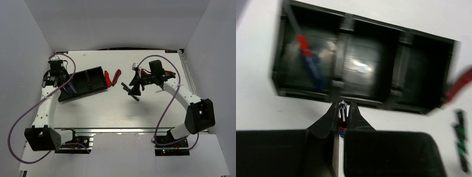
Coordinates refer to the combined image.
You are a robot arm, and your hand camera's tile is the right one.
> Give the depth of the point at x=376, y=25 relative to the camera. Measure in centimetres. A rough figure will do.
28 cm
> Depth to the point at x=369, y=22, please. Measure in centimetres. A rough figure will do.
27 cm
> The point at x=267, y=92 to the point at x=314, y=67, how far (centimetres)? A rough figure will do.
12 cm
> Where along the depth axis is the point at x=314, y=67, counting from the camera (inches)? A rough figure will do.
13 in
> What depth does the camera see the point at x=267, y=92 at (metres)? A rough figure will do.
0.33 m
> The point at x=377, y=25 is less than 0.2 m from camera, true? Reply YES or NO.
NO
